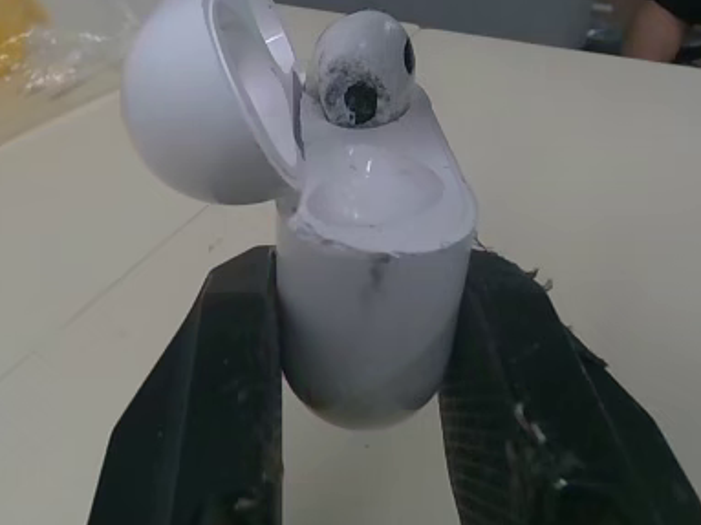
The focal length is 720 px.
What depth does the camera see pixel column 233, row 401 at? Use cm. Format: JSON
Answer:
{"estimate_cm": 6.3}
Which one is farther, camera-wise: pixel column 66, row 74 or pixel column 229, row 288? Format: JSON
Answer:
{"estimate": "pixel column 66, row 74"}
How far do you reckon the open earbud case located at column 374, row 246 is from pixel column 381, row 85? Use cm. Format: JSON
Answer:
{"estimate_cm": 2.1}
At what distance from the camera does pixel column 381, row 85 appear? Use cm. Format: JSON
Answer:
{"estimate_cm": 7.7}
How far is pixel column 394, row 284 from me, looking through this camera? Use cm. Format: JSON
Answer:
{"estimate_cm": 6.9}
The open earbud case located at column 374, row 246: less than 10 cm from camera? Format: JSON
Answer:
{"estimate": true}
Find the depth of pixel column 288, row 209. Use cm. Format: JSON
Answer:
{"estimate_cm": 7.2}
